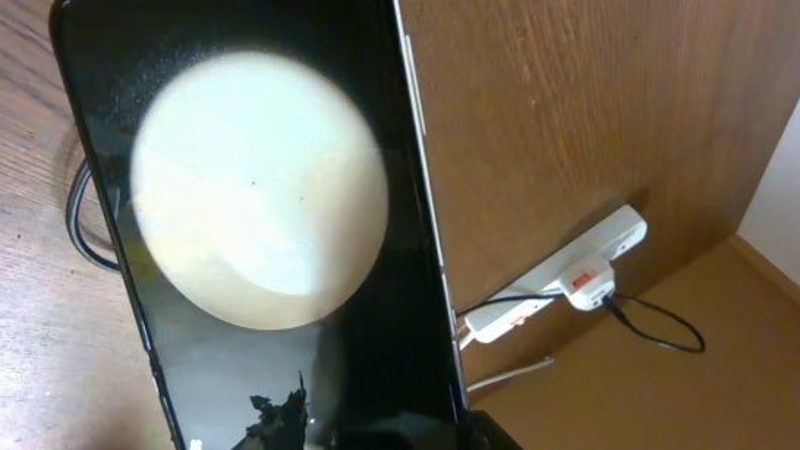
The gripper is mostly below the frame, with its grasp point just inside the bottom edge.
How much further along its pointing direction must the tool tip go to reach the level of the phone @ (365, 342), in centimetres?
1.5
If the end effector should aim straight at the phone, what in-plane move is needed, in centimetres? Positive means right and down.
-0.4, -1.1
